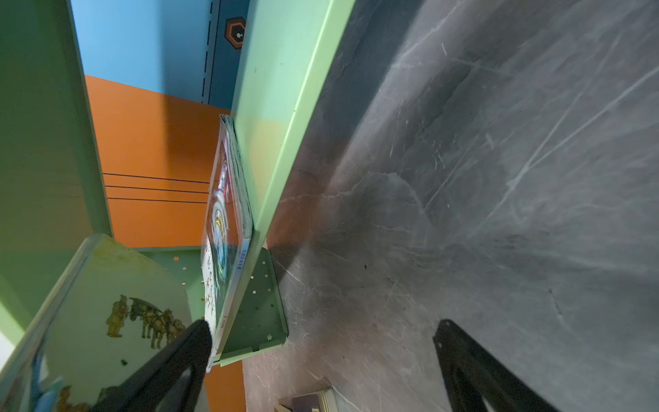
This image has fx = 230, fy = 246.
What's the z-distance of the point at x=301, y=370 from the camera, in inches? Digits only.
14.5
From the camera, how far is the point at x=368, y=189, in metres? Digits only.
0.257
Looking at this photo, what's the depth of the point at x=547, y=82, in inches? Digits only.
5.2
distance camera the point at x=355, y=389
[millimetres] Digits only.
258
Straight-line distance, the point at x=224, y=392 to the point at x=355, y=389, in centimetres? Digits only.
59.1
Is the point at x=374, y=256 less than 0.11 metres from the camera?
no
